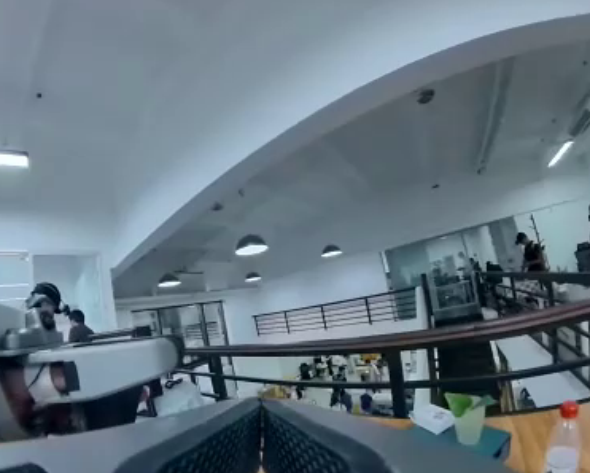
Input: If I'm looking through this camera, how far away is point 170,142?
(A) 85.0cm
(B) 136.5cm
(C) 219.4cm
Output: C
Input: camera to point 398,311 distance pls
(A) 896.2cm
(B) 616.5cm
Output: B
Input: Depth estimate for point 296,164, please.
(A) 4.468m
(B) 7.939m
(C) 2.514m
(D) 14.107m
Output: A
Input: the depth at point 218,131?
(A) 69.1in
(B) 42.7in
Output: A
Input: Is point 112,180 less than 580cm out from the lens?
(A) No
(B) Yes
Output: B
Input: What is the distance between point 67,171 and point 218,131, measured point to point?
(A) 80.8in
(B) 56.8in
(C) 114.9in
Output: C
